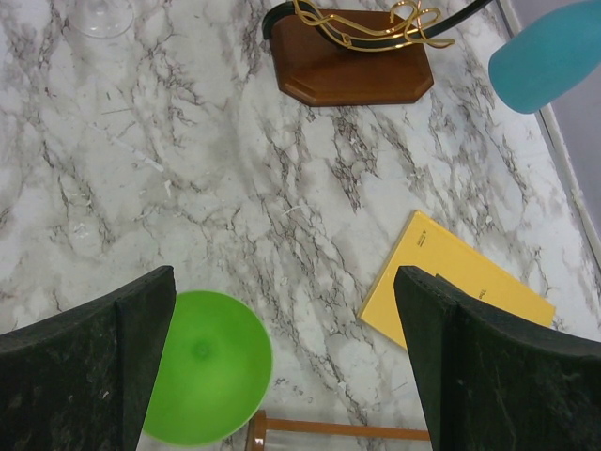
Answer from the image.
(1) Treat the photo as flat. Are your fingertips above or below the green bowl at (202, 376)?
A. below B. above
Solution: B
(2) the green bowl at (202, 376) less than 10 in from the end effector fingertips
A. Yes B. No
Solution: A
